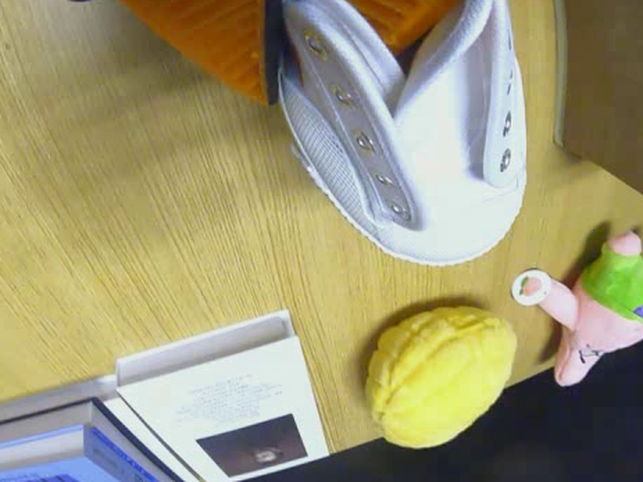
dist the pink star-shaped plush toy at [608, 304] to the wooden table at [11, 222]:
58.1 centimetres
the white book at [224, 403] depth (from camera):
39.8 centimetres
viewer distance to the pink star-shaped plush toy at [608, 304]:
44.7 centimetres
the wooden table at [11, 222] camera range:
25.8 centimetres
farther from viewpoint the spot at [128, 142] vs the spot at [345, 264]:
The spot at [345, 264]
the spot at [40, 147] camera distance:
23.7 centimetres
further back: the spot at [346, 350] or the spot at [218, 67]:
The spot at [346, 350]
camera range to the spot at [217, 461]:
47.4 centimetres
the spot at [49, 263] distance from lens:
28.8 centimetres
